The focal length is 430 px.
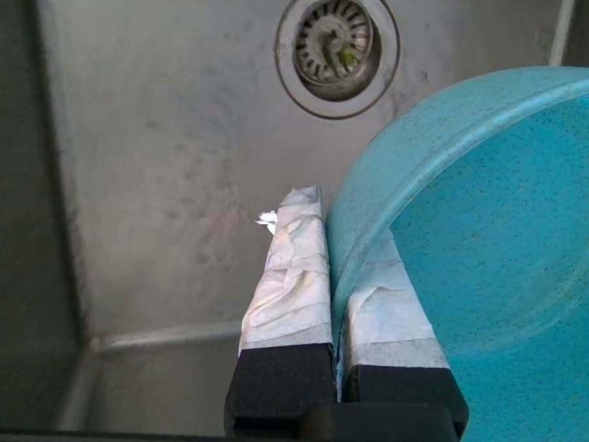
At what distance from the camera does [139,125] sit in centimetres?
35.2

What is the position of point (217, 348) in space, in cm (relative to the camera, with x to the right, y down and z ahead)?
(-7.3, 12.0, 40.1)

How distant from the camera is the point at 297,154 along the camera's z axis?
1.322 feet

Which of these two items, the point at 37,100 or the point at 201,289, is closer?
the point at 37,100

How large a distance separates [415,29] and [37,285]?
1.256 feet

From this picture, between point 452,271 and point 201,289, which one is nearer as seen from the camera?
point 452,271

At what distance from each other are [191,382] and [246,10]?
0.32m

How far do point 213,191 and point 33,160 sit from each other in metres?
0.15

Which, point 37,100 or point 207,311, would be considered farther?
point 207,311

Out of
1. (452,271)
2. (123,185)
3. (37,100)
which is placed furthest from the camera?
(123,185)

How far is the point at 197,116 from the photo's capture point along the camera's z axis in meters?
0.36

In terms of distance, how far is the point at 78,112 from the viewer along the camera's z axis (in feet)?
1.10

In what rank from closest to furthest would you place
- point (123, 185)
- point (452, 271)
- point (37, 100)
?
point (452, 271), point (37, 100), point (123, 185)

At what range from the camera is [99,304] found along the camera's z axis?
1.243ft

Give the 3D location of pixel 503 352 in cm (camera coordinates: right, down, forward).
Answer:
(7.4, 4.7, 15.2)

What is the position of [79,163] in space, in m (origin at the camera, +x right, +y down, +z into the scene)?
(-0.177, -0.048, 0.345)

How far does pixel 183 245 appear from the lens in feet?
1.28

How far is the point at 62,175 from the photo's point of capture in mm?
342

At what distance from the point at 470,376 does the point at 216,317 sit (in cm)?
30.5

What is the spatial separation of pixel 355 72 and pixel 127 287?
28.8 cm

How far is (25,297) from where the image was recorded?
258 mm

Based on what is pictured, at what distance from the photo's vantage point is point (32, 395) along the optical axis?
259 millimetres

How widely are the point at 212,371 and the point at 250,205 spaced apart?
0.505ft
